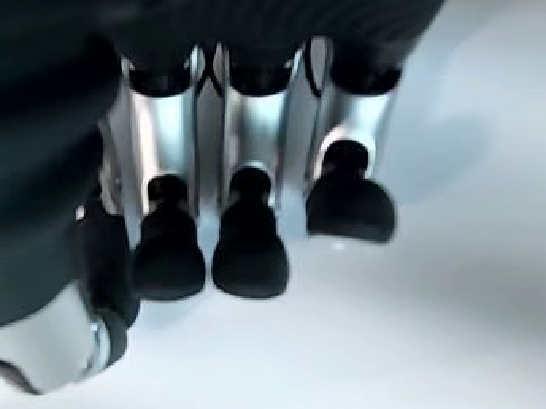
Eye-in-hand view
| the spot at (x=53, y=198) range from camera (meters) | 0.064 |
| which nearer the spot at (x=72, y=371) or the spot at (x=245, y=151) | spot at (x=72, y=371) |
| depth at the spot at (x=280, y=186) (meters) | 0.140 |
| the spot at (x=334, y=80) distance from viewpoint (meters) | 0.118 |
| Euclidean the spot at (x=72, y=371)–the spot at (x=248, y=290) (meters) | 0.045 |
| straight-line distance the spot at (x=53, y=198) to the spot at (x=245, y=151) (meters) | 0.071 |
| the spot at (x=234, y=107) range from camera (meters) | 0.124 |
